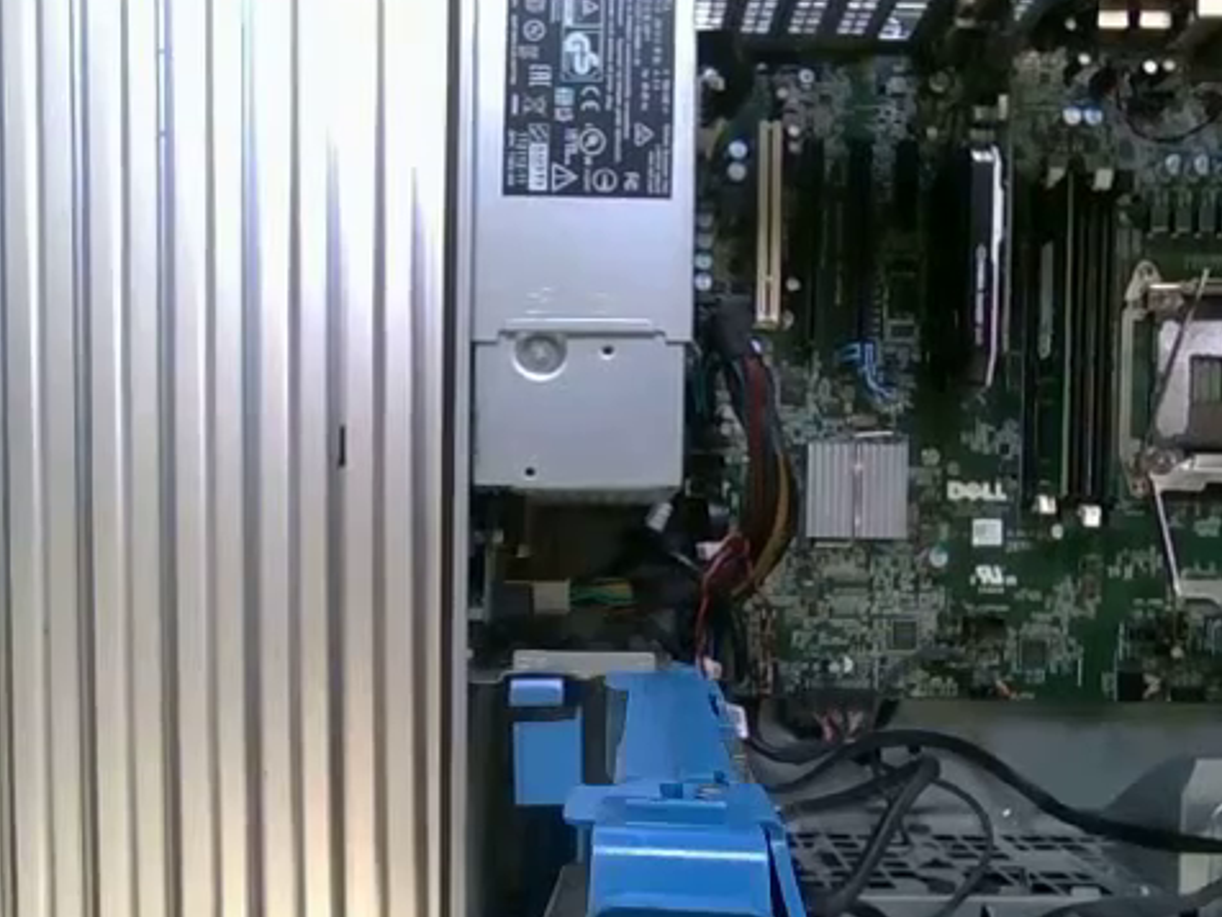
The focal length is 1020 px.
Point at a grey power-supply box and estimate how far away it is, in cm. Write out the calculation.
Pixel: (581, 142)
Opposite edges: (473, 227), (691, 230)
Size in the image = √((691 - 473)² + (230 - 227)²) = 218 px
Physical size ≈ 6.4 cm
Distance = focal length · physical size / size in the image = 1020 · 6.4 / 218 = 29.9 cm
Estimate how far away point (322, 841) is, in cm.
46.7
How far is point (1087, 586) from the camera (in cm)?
44.9
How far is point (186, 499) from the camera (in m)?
0.46
